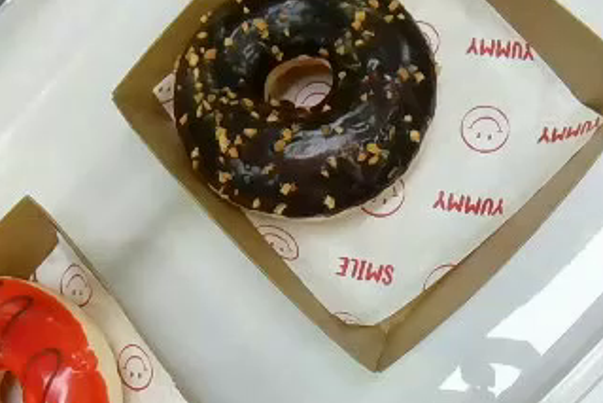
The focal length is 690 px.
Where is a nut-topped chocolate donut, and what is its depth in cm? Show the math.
Pixel: (280, 157)
Edges: (174, 93), (433, 93)
Size in the image = 433 − 174 = 259 px
True size ≈ 8.8 cm
Depth = focal length × true size ÷ size in the image = 690 × 8.8 ÷ 259 = 23.4 cm
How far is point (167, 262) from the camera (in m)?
0.263
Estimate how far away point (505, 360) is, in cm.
22.5
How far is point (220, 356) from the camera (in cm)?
25.2
